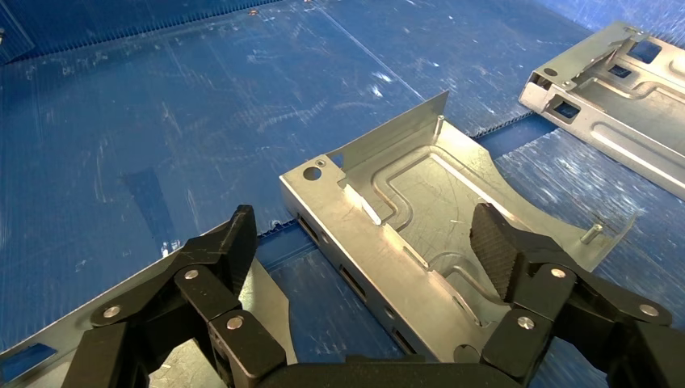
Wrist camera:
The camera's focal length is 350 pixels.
Is the surface at [278, 25] less than 70 centimetres away from where the picture was taken?
Yep
Would you say the surface at [170, 164] is behind the surface at [624, 324], depth-wise, from the camera's view?
Yep
Which one is deeper in the image, the surface at [30, 85] or the surface at [101, 196]?
I think the surface at [30, 85].
Ranking the surface at [512, 95] and the surface at [109, 209] by distance from the camera, which comes out farther?
The surface at [512, 95] is deeper.
Can you measure the surface at [512, 95] to the surface at [278, 25]?
They're about 19.1 centimetres apart.
